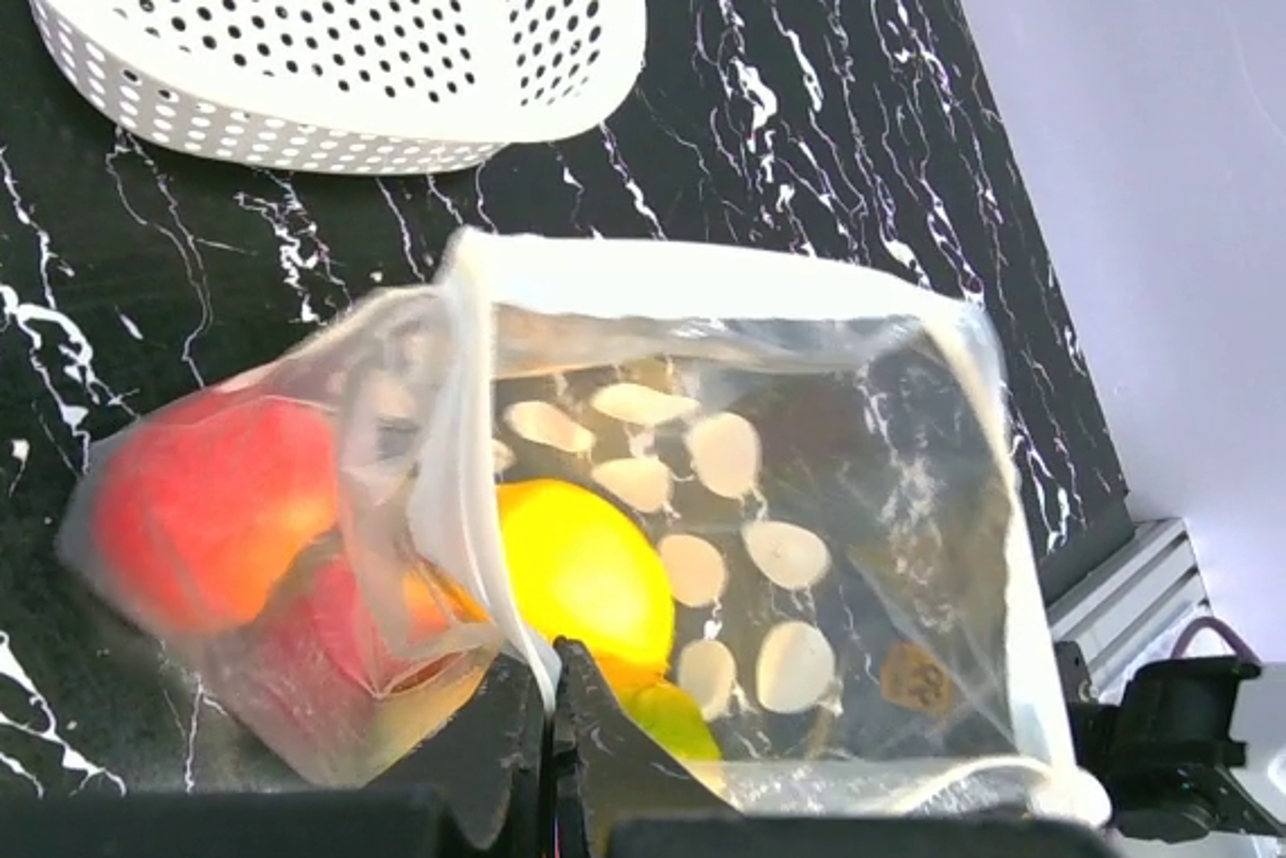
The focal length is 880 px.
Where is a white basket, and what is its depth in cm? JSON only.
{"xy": [366, 50], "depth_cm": 38.4}
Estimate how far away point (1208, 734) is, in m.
0.43
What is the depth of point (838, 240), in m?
0.54
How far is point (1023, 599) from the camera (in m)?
0.20
